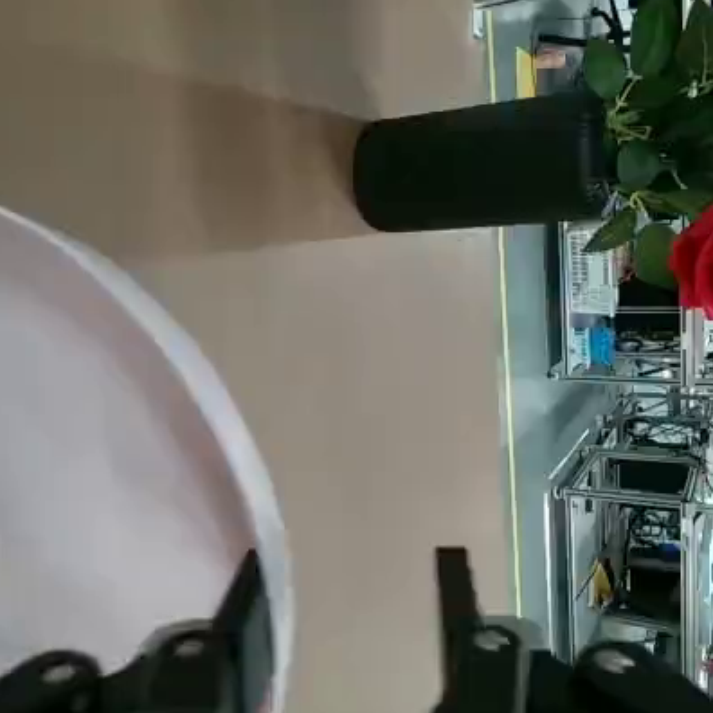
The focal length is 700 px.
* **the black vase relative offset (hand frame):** Right: 9.3 centimetres, up: 13.5 centimetres and forward: 36.2 centimetres.
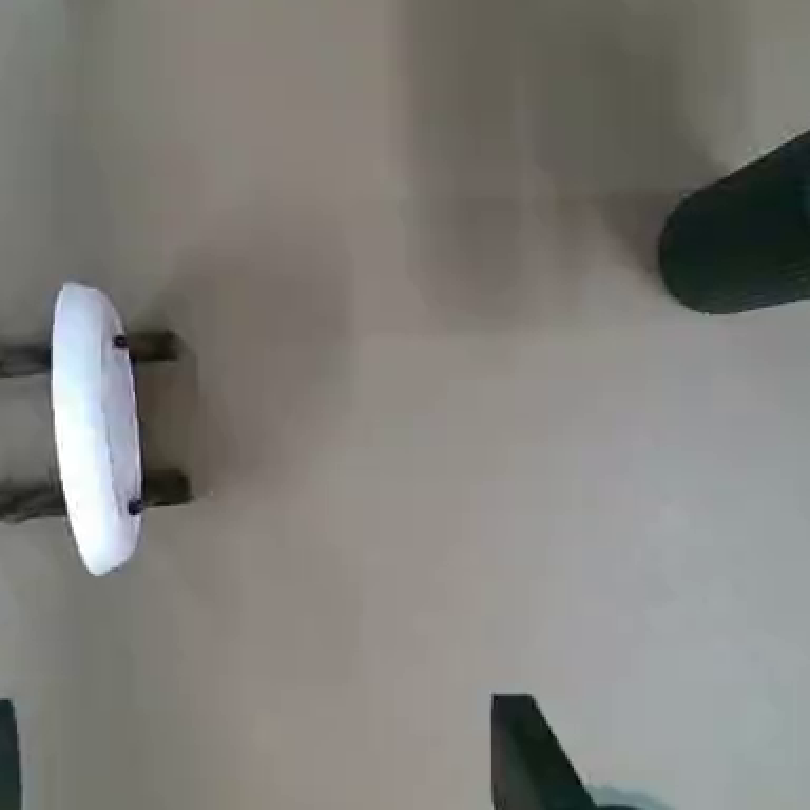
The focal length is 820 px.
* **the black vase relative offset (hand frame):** Right: 27.2 centimetres, up: 12.1 centimetres and forward: 33.5 centimetres.
